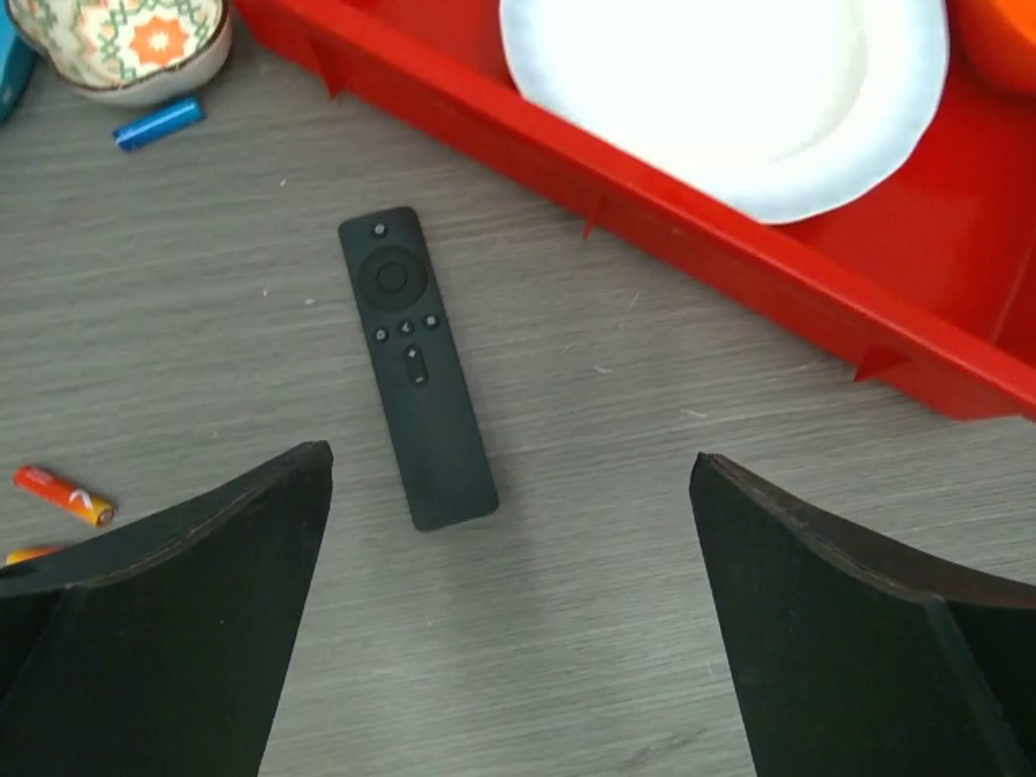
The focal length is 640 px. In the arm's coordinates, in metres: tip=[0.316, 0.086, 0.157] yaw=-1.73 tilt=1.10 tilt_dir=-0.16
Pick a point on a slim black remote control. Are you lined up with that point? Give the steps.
Slim black remote control: pixel (433, 428)
Going straight down, the gripper lands at: (512, 499)
Error right in the image ≈ -0.035 m
Error up in the image ≈ 0.030 m
Image right, in the arm's axes = (cos(yaw), sin(yaw)) = (cos(-1.73), sin(-1.73)) = (-0.159, -0.987)
Image up, in the arm's axes = (-sin(yaw), cos(yaw)) = (0.987, -0.159)
Move = error right * image right + error up * image up = -0.035 * (-0.159, -0.987) + 0.030 * (0.987, -0.159) = (0.035, 0.030) m
Goal = tip + move = (0.316, 0.086) + (0.035, 0.030) = (0.351, 0.116) m
Length of the move = sqrt(0.035^2 + 0.030^2) = 0.046 m
Lined up (within 0.02 m)? 0.046 >= 0.02, so no
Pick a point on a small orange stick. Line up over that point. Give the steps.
Small orange stick: pixel (44, 484)
Going straight down, the gripper lands at: (512, 499)
Error right in the image ≈ -0.202 m
Error up in the image ≈ 0.003 m
Image right, in the arm's axes = (cos(yaw), sin(yaw)) = (cos(-1.73), sin(-1.73)) = (-0.159, -0.987)
Image up, in the arm's axes = (-sin(yaw), cos(yaw)) = (0.987, -0.159)
Move = error right * image right + error up * image up = -0.202 * (-0.159, -0.987) + 0.003 * (0.987, -0.159) = (0.035, 0.199) m
Goal = tip + move = (0.316, 0.086) + (0.035, 0.199) = (0.351, 0.285) m
Length of the move = sqrt(0.035^2 + 0.199^2) = 0.202 m
Lined up to begin with (within 0.02 m)? 0.202 >= 0.02, so no
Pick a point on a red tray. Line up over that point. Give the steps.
Red tray: pixel (908, 282)
Going straight down, the gripper lands at: (512, 499)
Error right in the image ≈ 0.193 m
Error up in the image ≈ 0.107 m
Image right, in the arm's axes = (cos(yaw), sin(yaw)) = (cos(-1.73), sin(-1.73)) = (-0.159, -0.987)
Image up, in the arm's axes = (-sin(yaw), cos(yaw)) = (0.987, -0.159)
Move = error right * image right + error up * image up = 0.193 * (-0.159, -0.987) + 0.107 * (0.987, -0.159) = (0.075, -0.208) m
Goal = tip + move = (0.316, 0.086) + (0.075, -0.208) = (0.391, -0.122) m
Length of the move = sqrt(0.075^2 + (-0.208)^2) = 0.221 m
Lined up to begin with (within 0.02 m)? 0.221 >= 0.02, so no
